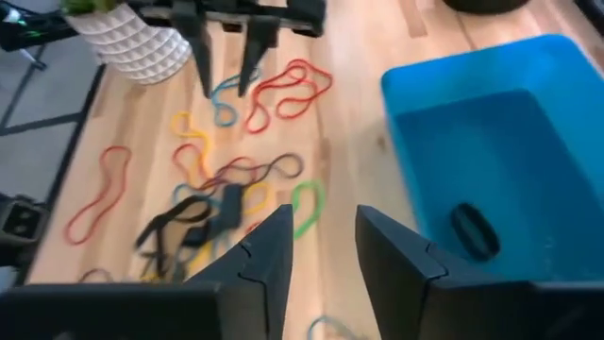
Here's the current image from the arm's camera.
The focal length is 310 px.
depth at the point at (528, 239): 280 mm
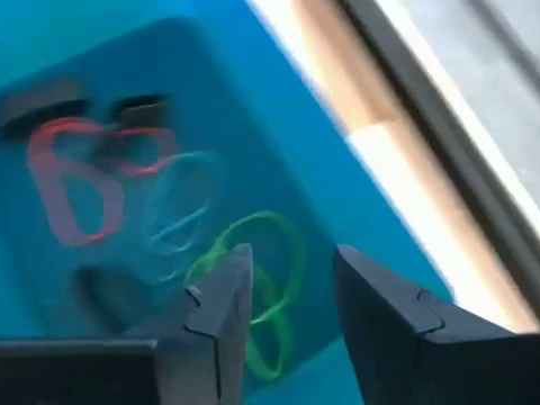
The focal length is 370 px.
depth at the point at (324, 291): 209 mm
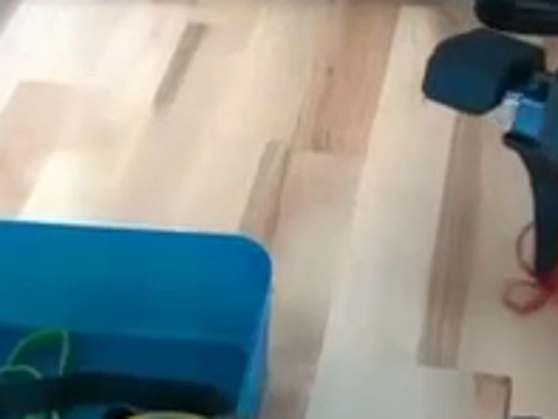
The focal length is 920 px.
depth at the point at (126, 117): 542 mm
